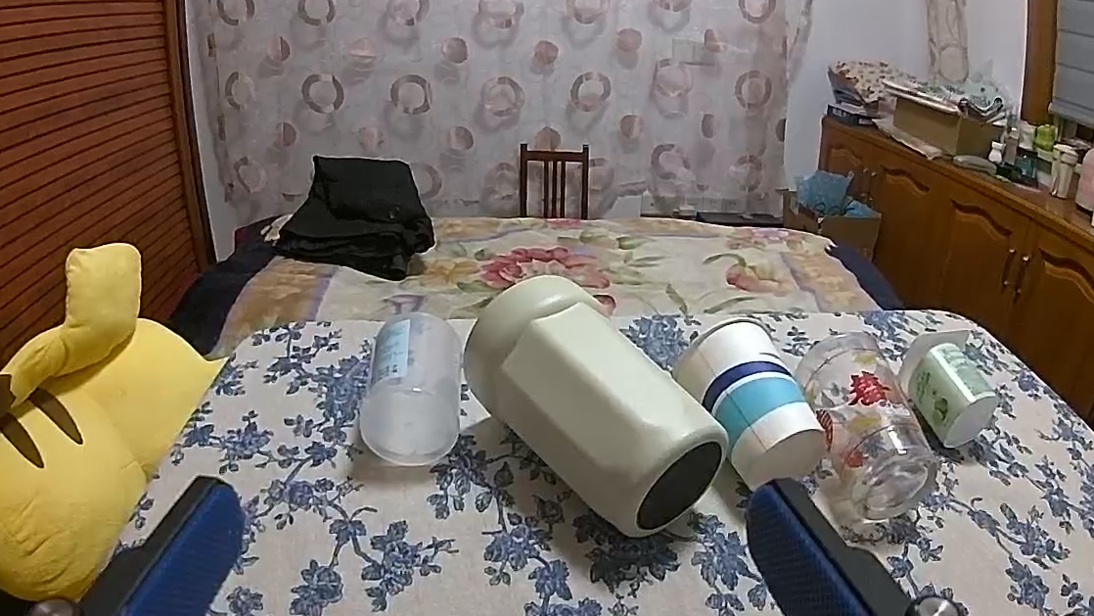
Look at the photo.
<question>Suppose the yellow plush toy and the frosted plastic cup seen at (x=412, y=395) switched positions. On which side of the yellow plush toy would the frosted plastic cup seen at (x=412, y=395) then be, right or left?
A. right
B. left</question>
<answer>B</answer>
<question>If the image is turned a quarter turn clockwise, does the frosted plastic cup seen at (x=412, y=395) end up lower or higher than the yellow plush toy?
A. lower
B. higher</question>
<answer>A</answer>
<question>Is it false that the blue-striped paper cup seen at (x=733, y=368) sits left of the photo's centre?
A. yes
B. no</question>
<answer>A</answer>
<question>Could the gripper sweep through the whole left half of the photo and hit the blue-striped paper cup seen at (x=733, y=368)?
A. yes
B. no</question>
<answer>B</answer>
